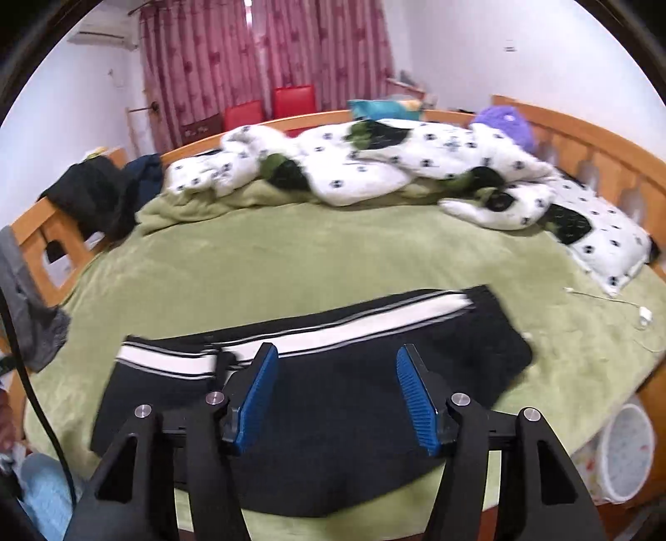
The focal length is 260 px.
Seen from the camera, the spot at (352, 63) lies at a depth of one hundred seventy centimetres.
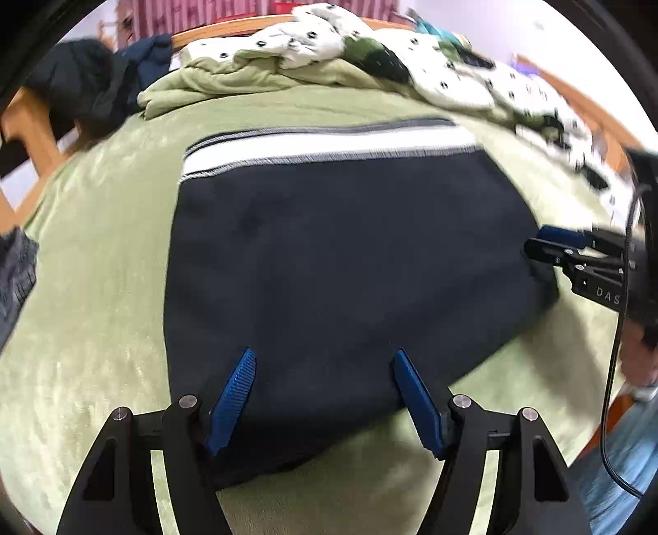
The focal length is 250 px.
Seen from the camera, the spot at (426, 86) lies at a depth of forty-eight centimetres.
